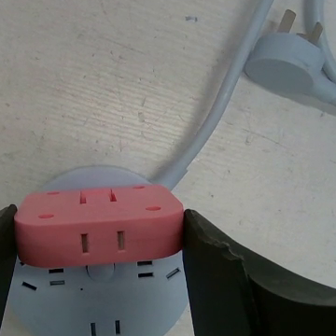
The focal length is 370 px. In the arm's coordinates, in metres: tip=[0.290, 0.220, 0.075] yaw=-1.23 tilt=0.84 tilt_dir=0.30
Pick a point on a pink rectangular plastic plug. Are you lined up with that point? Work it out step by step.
Pink rectangular plastic plug: at (97, 221)
Spot straight below the gripper: (100, 218)
Offset right in the picture ≈ -0.001 m
Offset up in the picture ≈ 0.003 m
Picture right, in the arm's axes = (cos(yaw), sin(yaw)) = (cos(-1.23), sin(-1.23)) = (0.334, -0.942)
Picture up, in the arm's axes = (-sin(yaw), cos(yaw)) = (0.942, 0.334)
Move = offset right · picture right + offset up · picture up = -0.001 · (0.334, -0.942) + 0.003 · (0.942, 0.334) = (0.002, 0.002) m
New position = tip + move = (0.290, 0.220) + (0.002, 0.002) = (0.292, 0.222) m
Length of the move = √(0.002² + 0.002²) = 0.003 m
Lined up (within 0.02 m)? 0.003 < 0.02, so yes
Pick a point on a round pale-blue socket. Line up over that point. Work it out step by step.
Round pale-blue socket: at (130, 315)
Spot straight below the gripper: (100, 218)
Offset right in the picture ≈ 0.016 m
Offset up in the picture ≈ -0.058 m
Picture right, in the arm's axes = (cos(yaw), sin(yaw)) = (cos(-1.23), sin(-1.23)) = (0.334, -0.942)
Picture up, in the arm's axes = (-sin(yaw), cos(yaw)) = (0.942, 0.334)
Move = offset right · picture right + offset up · picture up = 0.016 · (0.334, -0.942) + (-0.058) · (0.942, 0.334) = (-0.049, -0.034) m
New position = tip + move = (0.290, 0.220) + (-0.049, -0.034) = (0.241, 0.186) m
Length of the move = √((-0.049)² + (-0.034)²) = 0.060 m
Lined up before the move (within 0.02 m)? 0.060 ≥ 0.02, so no
